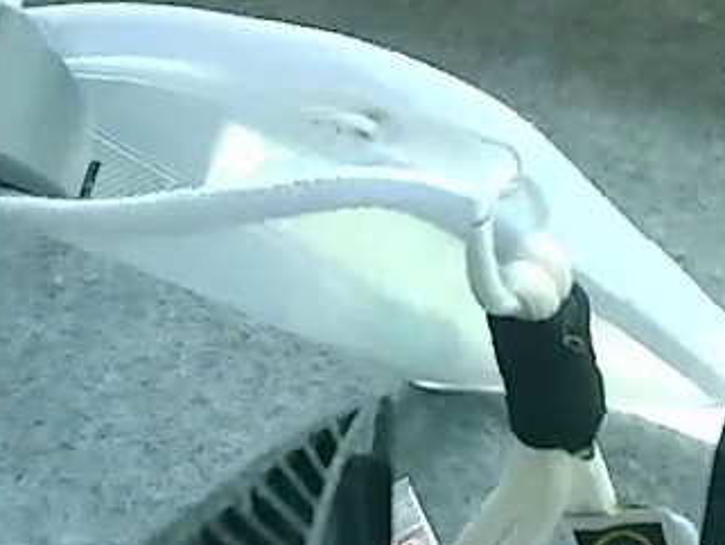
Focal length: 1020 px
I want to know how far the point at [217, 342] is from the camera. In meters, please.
0.396 meters
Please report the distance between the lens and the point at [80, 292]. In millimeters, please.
427 millimeters
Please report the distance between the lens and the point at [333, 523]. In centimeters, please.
11.0 centimeters
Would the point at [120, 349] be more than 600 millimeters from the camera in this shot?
no
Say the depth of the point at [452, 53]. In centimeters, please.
49.7 centimeters
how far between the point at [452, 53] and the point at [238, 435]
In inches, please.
9.0 inches
